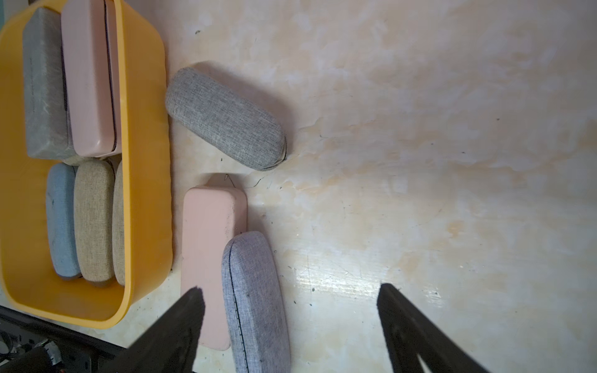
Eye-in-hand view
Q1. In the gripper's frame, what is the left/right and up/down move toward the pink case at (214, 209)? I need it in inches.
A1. 3.4 inches to the left / 1.5 inches down

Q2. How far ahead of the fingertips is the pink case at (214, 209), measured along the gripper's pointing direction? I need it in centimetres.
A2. 13.0 centimetres

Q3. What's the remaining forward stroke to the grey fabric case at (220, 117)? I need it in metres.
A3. 0.160 metres

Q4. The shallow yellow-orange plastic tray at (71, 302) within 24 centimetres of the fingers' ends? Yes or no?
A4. no

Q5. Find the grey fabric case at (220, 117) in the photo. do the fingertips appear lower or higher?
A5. lower

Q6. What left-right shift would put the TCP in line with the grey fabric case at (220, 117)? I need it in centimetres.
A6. 7.7 centimetres to the left

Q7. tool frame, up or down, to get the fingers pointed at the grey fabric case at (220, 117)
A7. up

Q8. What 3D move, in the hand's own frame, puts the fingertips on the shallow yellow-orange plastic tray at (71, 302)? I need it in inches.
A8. 10.7 inches to the left / 5.9 inches down / 4.0 inches forward

